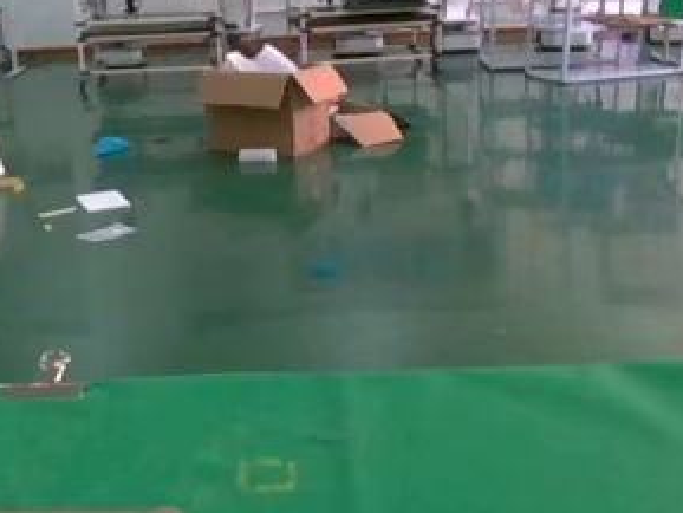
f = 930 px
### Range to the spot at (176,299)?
10.3 ft

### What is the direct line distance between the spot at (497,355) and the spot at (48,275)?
5.4 ft

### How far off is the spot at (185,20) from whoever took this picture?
21.8 ft

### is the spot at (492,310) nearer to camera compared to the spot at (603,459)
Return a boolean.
false

